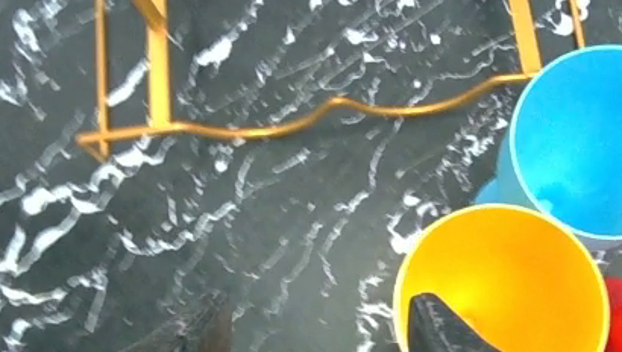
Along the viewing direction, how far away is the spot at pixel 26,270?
Roughly 0.453 m.
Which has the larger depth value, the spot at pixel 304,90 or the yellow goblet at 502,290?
The spot at pixel 304,90.
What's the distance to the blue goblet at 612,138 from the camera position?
Roughly 0.320 m.
